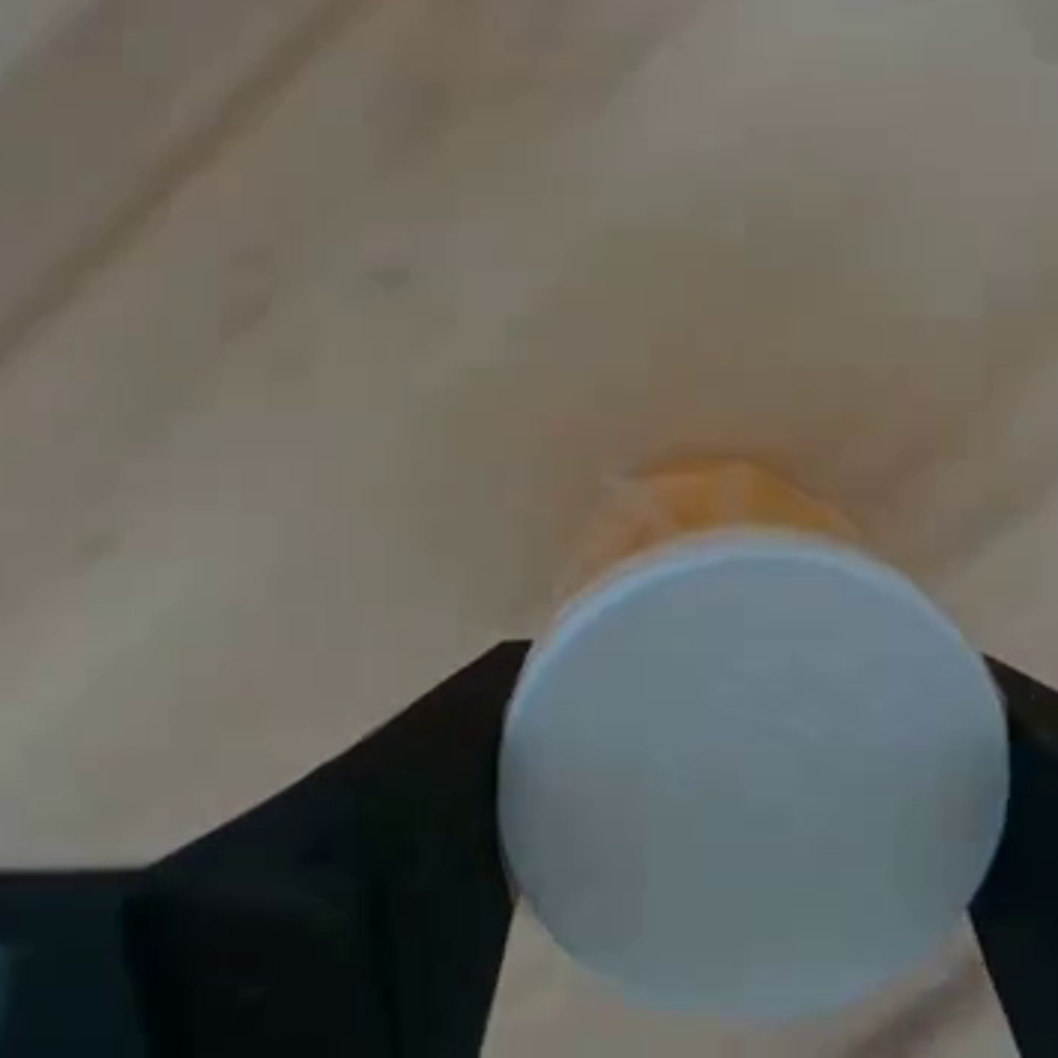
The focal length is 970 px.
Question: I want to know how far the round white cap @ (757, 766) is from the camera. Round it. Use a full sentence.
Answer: The depth of the round white cap @ (757, 766) is 8 centimeters.

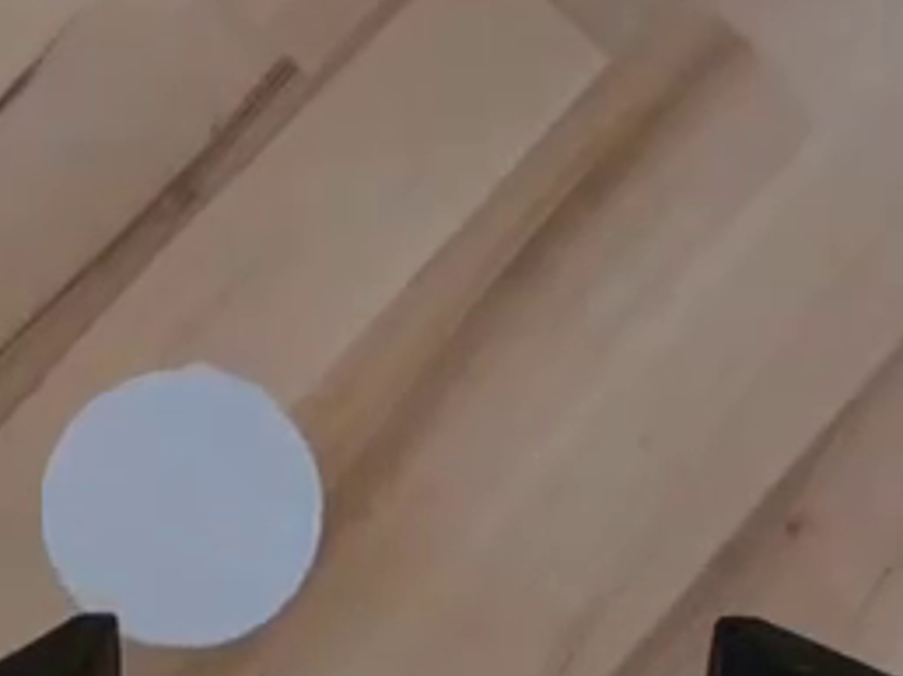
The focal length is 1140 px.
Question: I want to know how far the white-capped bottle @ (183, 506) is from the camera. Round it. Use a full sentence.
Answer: The depth of the white-capped bottle @ (183, 506) is 18 centimeters.

